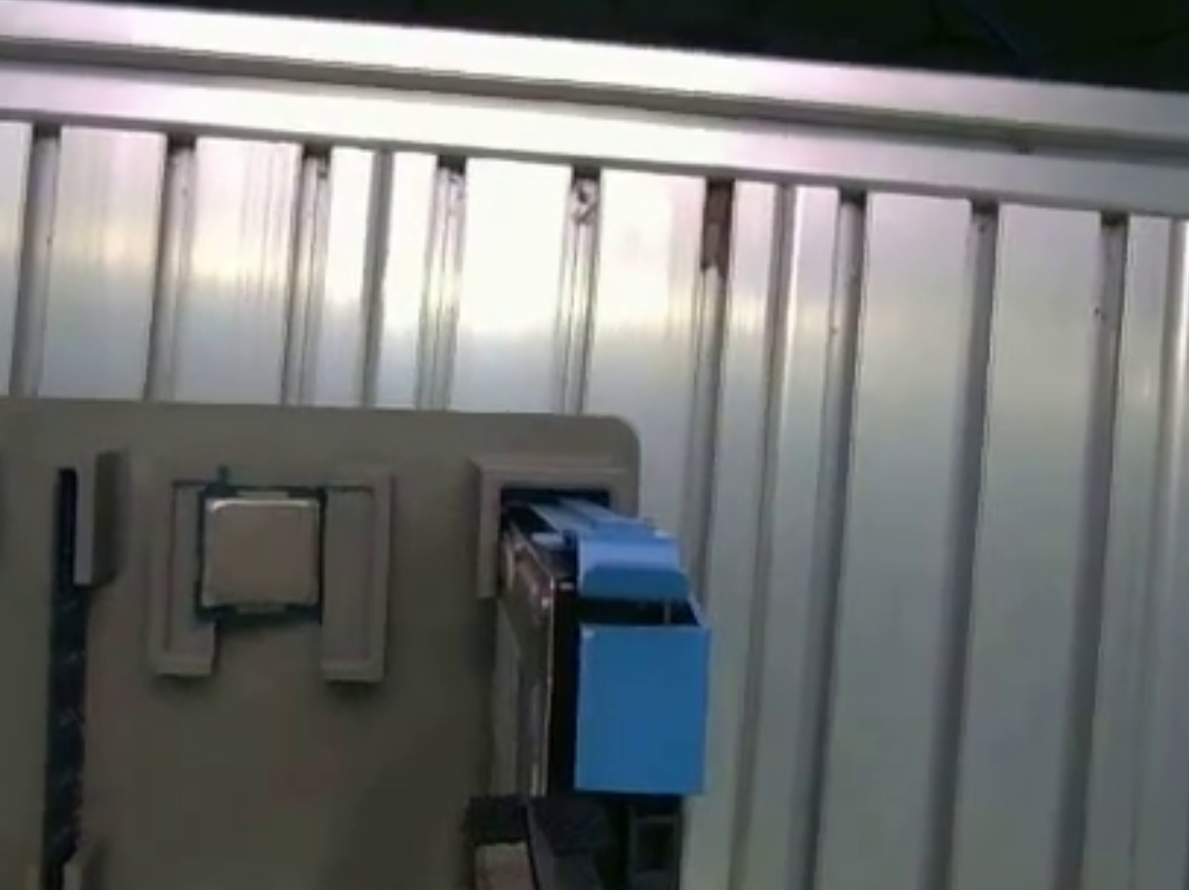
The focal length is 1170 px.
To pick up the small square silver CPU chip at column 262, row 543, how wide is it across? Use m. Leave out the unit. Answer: 0.03
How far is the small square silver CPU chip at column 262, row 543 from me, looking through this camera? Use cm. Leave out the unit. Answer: 32
